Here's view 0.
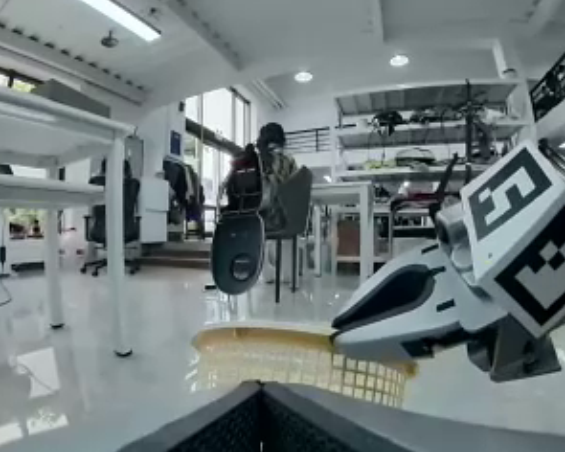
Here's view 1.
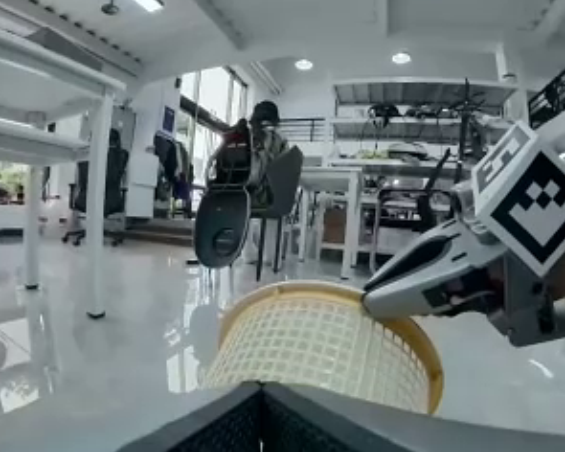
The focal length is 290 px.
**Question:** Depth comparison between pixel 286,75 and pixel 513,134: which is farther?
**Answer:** pixel 286,75

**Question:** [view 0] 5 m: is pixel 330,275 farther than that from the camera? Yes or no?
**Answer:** no

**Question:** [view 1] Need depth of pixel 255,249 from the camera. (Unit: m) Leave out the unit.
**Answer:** 2.45

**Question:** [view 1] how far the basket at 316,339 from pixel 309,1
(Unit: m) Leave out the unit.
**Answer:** 3.85

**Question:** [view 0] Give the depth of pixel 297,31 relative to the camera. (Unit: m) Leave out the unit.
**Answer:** 3.32

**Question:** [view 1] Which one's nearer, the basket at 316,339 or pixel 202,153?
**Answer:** basket at 316,339

